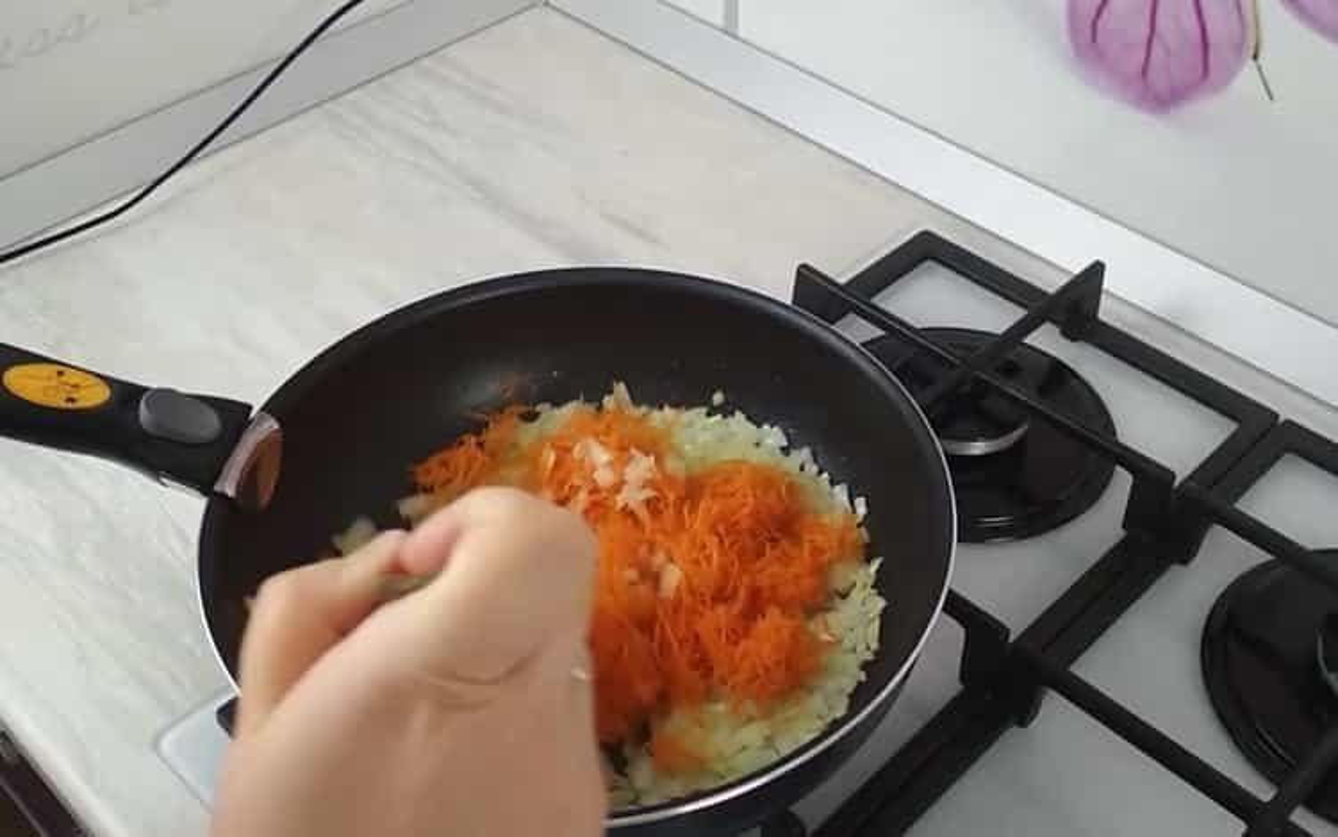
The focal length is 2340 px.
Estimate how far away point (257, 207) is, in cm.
96.8
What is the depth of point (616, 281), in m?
0.839
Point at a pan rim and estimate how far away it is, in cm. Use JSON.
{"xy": [634, 281], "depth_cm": 83.9}
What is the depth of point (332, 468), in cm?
81.1
